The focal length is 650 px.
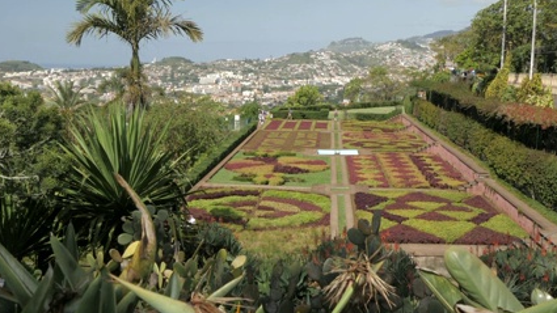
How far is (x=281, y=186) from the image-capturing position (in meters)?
20.3

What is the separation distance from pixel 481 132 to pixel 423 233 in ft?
36.6

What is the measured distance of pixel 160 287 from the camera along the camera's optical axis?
233cm

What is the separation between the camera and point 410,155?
27.7m

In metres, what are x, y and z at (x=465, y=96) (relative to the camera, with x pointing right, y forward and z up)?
(8.37, 28.92, 2.69)

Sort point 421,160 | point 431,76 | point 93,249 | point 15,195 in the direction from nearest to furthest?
1. point 93,249
2. point 15,195
3. point 421,160
4. point 431,76

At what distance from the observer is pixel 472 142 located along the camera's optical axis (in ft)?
84.9

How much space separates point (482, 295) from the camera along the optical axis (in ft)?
5.49

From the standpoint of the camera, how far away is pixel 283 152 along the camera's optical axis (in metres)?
27.9

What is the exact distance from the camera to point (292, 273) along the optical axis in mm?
3607

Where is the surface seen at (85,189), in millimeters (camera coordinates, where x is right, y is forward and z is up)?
(-1707, 5742, -291)

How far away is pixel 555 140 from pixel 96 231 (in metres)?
17.7

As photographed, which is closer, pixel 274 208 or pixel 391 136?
pixel 274 208

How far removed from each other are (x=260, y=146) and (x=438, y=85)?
12.4 metres

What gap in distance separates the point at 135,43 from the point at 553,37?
75.7 ft

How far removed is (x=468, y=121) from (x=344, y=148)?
593 centimetres

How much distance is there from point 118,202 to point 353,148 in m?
25.1

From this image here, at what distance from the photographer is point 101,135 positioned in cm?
554

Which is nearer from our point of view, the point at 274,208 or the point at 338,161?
the point at 274,208

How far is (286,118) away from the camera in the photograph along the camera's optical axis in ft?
165

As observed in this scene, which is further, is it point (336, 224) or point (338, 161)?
point (338, 161)

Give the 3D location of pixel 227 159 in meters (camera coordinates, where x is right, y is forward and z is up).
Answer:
(-2.05, 26.06, -0.11)

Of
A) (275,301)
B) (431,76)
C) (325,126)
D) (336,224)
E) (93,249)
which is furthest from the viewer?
(431,76)
